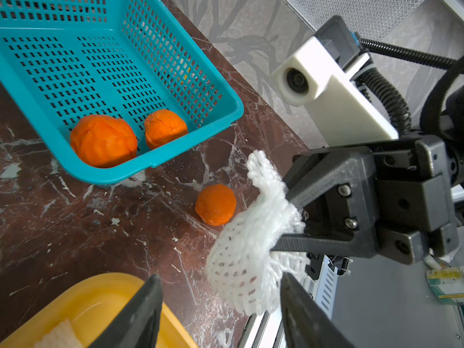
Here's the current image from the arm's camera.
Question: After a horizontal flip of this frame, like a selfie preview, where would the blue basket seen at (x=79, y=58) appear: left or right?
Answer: right

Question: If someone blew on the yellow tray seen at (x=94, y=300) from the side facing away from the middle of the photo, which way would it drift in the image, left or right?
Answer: right

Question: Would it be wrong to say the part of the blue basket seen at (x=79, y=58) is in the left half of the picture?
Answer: no

